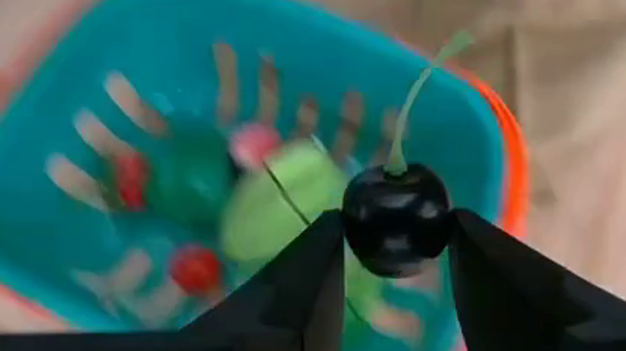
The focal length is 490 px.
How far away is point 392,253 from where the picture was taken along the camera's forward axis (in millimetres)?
100

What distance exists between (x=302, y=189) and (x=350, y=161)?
5.5cm

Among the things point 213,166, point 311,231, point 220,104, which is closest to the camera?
point 311,231

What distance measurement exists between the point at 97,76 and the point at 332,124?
0.133 m

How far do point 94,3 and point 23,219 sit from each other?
107 millimetres

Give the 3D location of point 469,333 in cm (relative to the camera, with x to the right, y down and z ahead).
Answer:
(2.9, 2.9, 8.9)

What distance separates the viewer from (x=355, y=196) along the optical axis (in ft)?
0.337

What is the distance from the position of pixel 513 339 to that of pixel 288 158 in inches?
7.93

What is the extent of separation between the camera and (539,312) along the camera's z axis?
0.201 feet

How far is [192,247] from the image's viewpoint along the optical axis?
0.278 meters

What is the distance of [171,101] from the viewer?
30.9 cm

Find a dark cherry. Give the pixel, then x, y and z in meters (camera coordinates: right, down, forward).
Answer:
[395,217], at (0.017, 0.008, 0.097)

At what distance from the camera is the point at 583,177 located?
0.305 metres

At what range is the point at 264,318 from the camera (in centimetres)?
6.3

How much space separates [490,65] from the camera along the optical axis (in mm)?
300

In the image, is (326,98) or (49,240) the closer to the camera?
(49,240)

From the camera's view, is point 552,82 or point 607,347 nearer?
point 607,347

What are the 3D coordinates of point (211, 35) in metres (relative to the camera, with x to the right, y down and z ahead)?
(-0.054, -0.076, 0.267)
